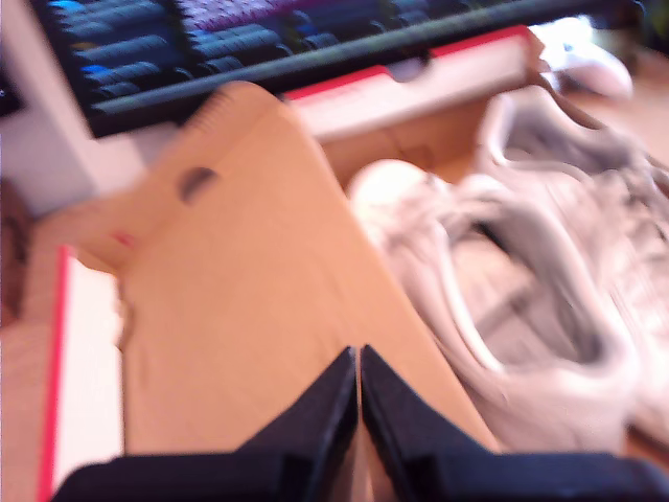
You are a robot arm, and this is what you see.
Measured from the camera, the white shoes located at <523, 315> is 28.1 cm away.
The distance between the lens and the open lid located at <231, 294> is 29.1 cm.
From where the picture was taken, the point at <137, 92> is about 36.1 cm away.
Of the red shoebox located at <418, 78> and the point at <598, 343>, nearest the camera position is the point at <598, 343>.
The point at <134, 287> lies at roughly 37.5 cm from the camera.
